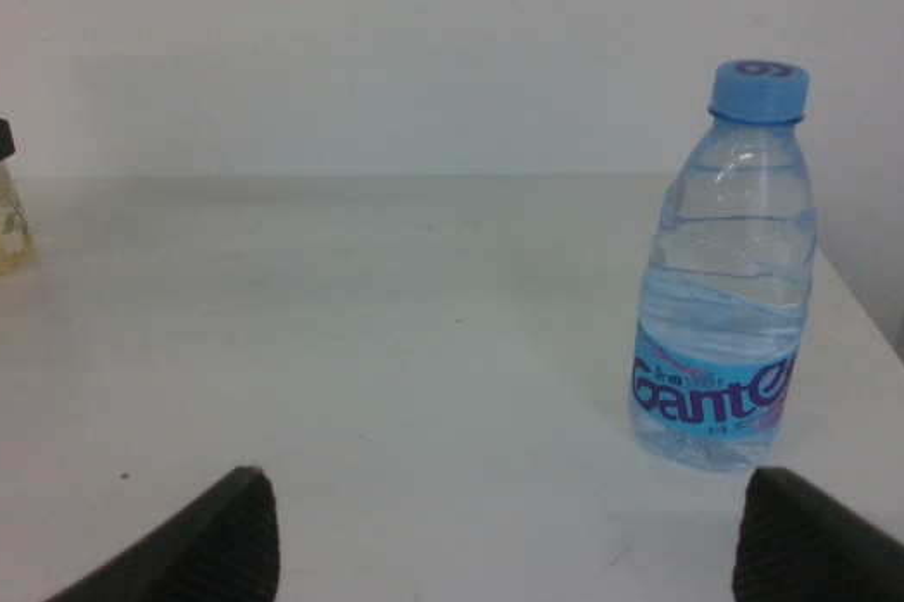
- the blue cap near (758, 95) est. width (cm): 2.9
